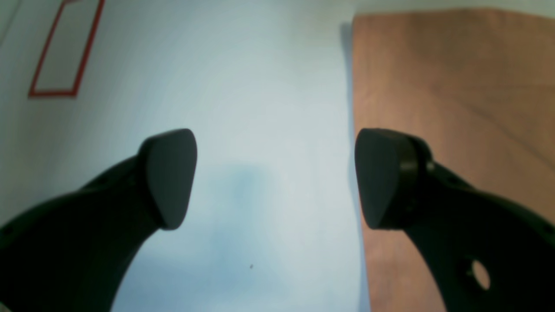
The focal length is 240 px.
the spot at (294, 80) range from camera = 22.9 cm.
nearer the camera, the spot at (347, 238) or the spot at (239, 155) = The spot at (347, 238).
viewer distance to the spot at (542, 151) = 17.1 cm.
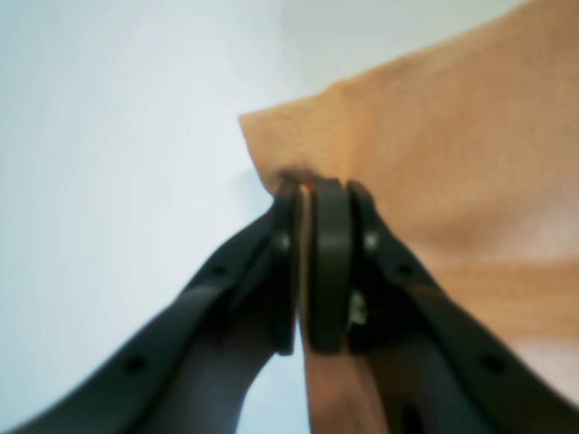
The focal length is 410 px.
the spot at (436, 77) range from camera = 11.0 cm.
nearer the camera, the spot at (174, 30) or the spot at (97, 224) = The spot at (174, 30).
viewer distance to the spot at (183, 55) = 16.4 cm.
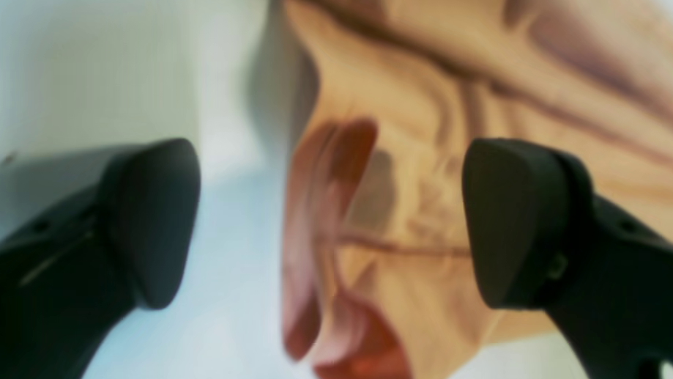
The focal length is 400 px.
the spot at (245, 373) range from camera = 12.6 cm.
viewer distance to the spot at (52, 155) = 10.1 cm.
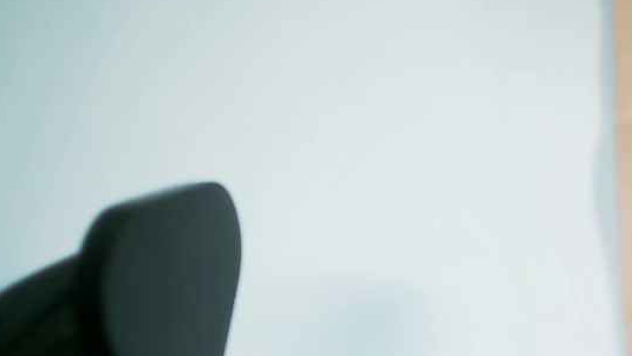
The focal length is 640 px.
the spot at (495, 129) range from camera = 21.4 cm.
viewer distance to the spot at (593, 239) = 18.8 cm.
